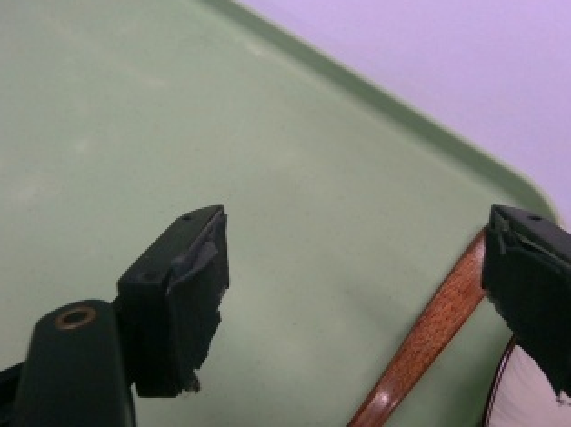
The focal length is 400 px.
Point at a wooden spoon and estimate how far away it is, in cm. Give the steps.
Location: (459, 295)
Opposite edges: (414, 327), (442, 346)
Size in pixels = √((442 - 414)² + (346 - 327)²) = 34 px
Actual size ≈ 1.2 cm
Distance = focal length · actual size / size in pixels = 400 · 1.2 / 34 = 14.1 cm
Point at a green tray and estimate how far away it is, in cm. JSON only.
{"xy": [137, 108], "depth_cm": 19.9}
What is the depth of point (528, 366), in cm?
12.6
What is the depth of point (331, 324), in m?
0.152
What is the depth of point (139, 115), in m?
0.197
